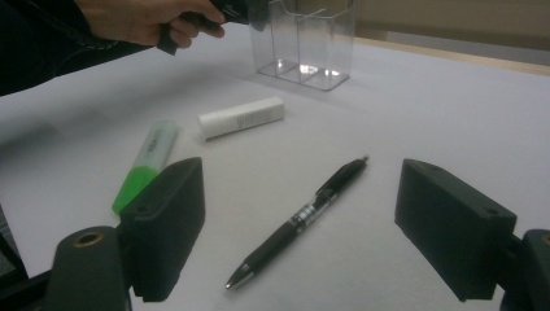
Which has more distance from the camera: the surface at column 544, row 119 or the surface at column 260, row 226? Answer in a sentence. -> In this photo, of the surface at column 260, row 226 and the surface at column 544, row 119, the more distant one is the surface at column 544, row 119.
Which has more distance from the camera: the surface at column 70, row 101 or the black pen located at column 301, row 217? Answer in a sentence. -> In this photo, of the black pen located at column 301, row 217 and the surface at column 70, row 101, the more distant one is the surface at column 70, row 101.
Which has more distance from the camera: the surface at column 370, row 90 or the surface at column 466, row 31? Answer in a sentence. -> In this photo, of the surface at column 466, row 31 and the surface at column 370, row 90, the more distant one is the surface at column 466, row 31.
